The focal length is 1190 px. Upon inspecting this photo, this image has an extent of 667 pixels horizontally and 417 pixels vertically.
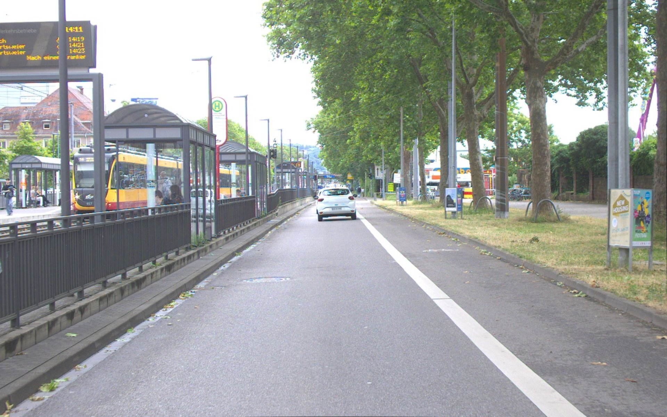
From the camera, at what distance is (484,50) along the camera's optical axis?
4816 centimetres

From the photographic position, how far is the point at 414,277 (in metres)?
18.8

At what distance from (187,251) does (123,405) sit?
1384 centimetres

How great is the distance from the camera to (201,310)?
15.1 metres

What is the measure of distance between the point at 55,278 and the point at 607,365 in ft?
18.1

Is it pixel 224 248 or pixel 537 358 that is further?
pixel 224 248

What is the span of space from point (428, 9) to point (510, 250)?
30410 millimetres

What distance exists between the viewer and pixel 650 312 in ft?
42.3

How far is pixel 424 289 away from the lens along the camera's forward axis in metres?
16.8

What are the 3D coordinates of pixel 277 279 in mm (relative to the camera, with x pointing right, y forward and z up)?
(-900, 19964, -1248)

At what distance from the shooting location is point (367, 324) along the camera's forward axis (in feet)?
42.5

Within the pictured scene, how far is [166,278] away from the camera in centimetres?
1836

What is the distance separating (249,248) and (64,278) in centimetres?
1639

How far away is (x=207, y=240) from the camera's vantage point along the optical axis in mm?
24676

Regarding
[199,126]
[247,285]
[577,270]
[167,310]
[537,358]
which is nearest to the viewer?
[537,358]

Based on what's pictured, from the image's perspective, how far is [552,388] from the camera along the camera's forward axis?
28.8 feet

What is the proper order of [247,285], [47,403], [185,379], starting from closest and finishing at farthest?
[47,403] < [185,379] < [247,285]

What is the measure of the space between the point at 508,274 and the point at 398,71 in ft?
128

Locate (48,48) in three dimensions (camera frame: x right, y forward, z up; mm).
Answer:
(-3708, 15592, 2033)

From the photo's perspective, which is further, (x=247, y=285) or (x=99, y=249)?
(x=247, y=285)

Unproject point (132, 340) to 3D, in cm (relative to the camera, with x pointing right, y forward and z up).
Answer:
(-204, 1221, -138)

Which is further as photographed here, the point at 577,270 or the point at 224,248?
the point at 224,248

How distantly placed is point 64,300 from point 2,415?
4.46 m
